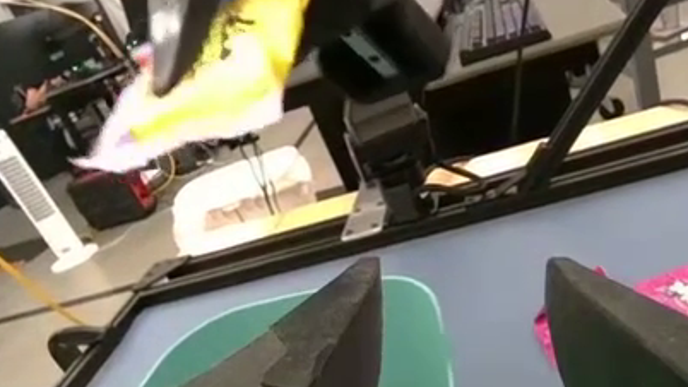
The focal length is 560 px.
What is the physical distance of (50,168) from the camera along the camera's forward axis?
434.2cm

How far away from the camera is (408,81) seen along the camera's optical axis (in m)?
0.273

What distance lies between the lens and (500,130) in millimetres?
940

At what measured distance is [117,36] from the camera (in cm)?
445.3

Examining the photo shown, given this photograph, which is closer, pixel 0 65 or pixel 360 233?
pixel 360 233

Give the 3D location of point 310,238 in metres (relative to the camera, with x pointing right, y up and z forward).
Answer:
(-0.039, -0.057, 0.707)

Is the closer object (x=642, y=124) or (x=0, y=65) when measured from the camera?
(x=642, y=124)

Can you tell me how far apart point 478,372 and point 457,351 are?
3.2 cm

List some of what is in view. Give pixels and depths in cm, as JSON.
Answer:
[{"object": "yellow packet", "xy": [219, 53], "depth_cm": 19.0}]

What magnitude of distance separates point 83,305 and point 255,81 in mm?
3430

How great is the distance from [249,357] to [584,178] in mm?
553

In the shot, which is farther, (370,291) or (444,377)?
(444,377)

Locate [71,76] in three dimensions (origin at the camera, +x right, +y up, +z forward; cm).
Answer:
(-196.9, 85.7, 433.0)

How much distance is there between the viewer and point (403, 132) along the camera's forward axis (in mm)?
580

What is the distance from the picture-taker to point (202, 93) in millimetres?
188

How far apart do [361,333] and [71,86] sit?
470.7 centimetres

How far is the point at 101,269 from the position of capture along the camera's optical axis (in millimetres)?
3654

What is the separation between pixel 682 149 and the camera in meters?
0.526
